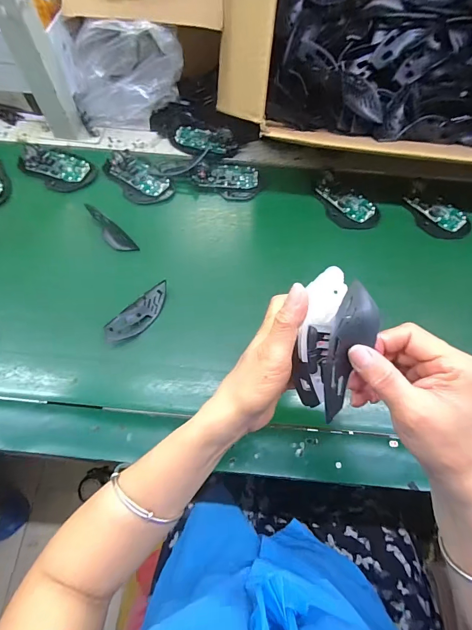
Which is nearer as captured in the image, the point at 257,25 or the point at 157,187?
the point at 257,25

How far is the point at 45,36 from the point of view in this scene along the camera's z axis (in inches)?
18.39

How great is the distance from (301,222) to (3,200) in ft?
1.440

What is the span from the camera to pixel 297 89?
1.631 feet

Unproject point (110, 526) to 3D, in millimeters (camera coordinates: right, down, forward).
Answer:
(-104, 175, 294)

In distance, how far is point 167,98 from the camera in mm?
598

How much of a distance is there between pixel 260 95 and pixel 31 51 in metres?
0.302

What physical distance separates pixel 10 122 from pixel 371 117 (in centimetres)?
56.9

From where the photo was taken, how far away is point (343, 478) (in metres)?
0.377

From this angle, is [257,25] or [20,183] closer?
[257,25]

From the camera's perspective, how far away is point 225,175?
540 millimetres

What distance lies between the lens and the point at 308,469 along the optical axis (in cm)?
37.9

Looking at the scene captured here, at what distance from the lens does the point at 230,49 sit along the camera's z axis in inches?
19.07

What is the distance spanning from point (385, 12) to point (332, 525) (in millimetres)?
762

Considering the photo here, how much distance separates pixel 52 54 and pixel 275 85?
31.0 cm

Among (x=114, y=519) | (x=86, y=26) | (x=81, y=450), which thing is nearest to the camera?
(x=114, y=519)

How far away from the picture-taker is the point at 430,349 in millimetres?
237

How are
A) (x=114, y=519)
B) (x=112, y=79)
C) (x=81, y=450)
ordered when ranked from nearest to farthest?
(x=114, y=519) → (x=81, y=450) → (x=112, y=79)

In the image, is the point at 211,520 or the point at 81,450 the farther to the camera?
the point at 211,520

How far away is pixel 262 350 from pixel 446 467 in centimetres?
14.3

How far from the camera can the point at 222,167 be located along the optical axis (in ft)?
1.795

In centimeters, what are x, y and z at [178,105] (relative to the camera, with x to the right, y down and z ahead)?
(-9.7, -35.3, 59.9)

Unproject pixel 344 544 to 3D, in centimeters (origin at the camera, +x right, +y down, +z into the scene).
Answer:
(16.6, 35.3, 54.5)
